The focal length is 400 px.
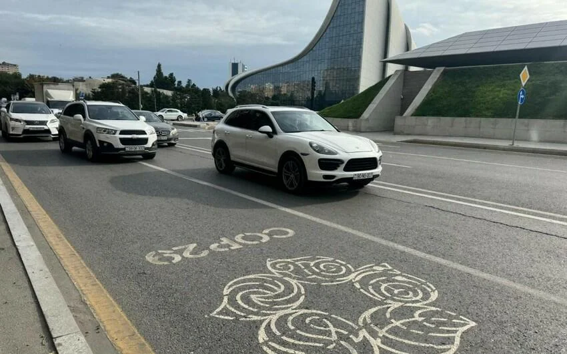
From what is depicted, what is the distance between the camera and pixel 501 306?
10.9 ft

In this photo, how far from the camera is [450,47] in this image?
3447 cm

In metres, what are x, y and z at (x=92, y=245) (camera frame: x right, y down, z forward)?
(-2.26, 0.81, 4.71)

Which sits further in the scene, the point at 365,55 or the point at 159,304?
the point at 365,55

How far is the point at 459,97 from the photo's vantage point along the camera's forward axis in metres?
26.8

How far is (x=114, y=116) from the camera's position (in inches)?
487

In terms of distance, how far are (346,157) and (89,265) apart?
4594 mm

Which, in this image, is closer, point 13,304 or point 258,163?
point 13,304

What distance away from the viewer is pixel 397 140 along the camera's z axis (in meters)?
22.4

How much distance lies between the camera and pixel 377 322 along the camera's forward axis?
9.96 ft

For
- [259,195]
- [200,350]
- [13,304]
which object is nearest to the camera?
[200,350]

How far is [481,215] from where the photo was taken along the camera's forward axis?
20.7ft

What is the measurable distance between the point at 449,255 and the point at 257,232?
235cm

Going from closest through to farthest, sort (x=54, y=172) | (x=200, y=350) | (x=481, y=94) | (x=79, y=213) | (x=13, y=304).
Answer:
(x=200, y=350)
(x=13, y=304)
(x=79, y=213)
(x=54, y=172)
(x=481, y=94)

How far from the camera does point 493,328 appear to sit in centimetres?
296

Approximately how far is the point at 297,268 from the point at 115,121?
32.1ft

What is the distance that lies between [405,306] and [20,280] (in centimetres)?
342

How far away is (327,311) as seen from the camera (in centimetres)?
319

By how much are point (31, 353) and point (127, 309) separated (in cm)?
74

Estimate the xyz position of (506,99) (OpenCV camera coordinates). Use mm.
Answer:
(13653, -4714, 24406)

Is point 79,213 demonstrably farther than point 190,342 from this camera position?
Yes

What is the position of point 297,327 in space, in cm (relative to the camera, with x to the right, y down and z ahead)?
(11, 111, 295)

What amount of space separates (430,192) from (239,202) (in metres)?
3.92
